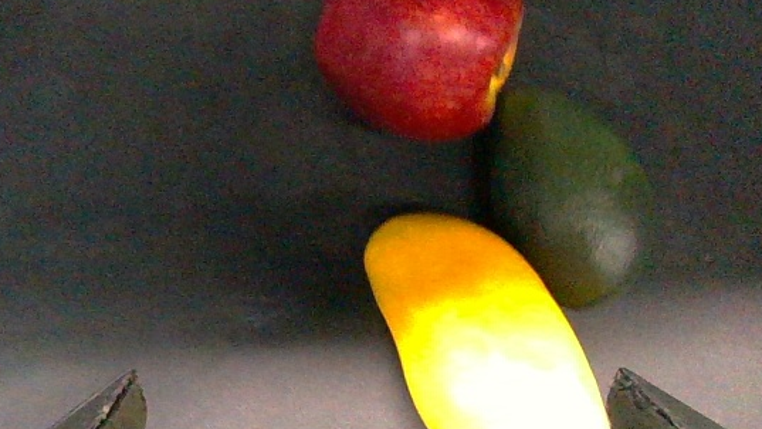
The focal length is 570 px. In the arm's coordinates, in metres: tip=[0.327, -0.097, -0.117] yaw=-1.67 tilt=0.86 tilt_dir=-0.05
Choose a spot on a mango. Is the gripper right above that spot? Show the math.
Mango: pixel (503, 385)
Where the gripper would land: (355, 420)
Gap right in the picture ≈ 0.048 m
Gap up in the picture ≈ 0.010 m
Picture right, in the arm's axes = (cos(yaw), sin(yaw)) = (cos(-1.67), sin(-1.67)) = (-0.099, -0.995)
Picture up, in the arm's axes = (-sin(yaw), cos(yaw)) = (0.995, -0.099)
Move = gap right × picture right + gap up × picture up = 0.048 × (-0.099, -0.995) + 0.010 × (0.995, -0.099) = (0.005, -0.049) m
Target = tip + move = (0.327, -0.097) + (0.005, -0.049) = (0.332, -0.146) m
Length of the move = √(0.005² + (-0.049)²) = 0.049 m
Lined up (within 0.02 m)? 0.049 ≥ 0.02, so no
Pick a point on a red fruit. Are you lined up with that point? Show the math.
Red fruit: pixel (417, 37)
Where the gripper would land: (355, 420)
Gap right in the picture ≈ 0.024 m
Gap up in the picture ≈ 0.136 m
Picture right, in the arm's axes = (cos(yaw), sin(yaw)) = (cos(-1.67), sin(-1.67)) = (-0.099, -0.995)
Picture up, in the arm's axes = (-sin(yaw), cos(yaw)) = (0.995, -0.099)
Move = gap right × picture right + gap up × picture up = 0.024 × (-0.099, -0.995) + 0.136 × (0.995, -0.099) = (0.133, -0.037) m
Target = tip + move = (0.327, -0.097) + (0.133, -0.037) = (0.460, -0.134) m
Length of the move = √(0.133² + (-0.037)²) = 0.138 m
Lined up (within 0.02 m)? 0.138 ≥ 0.02, so no
